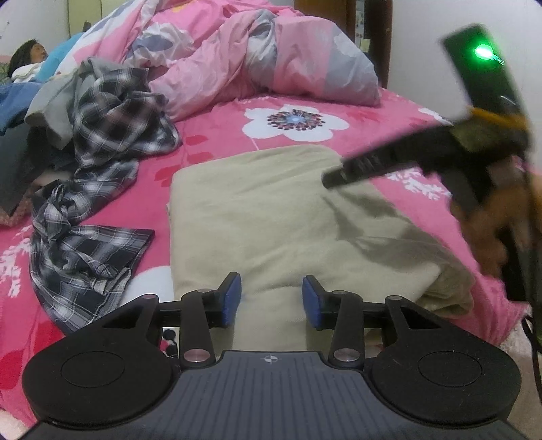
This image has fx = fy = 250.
Operator: which one is more distant the spot at 130,205 or the spot at 109,400
Robot: the spot at 130,205
Operator: Length of the straight line joining the spot at 427,116 and the spot at 259,56 in millimeters?
Robot: 556 mm
Operator: Is the spot at 119,110 farther from the camera than the spot at 427,116, or is it the other way around?
Robot: the spot at 427,116
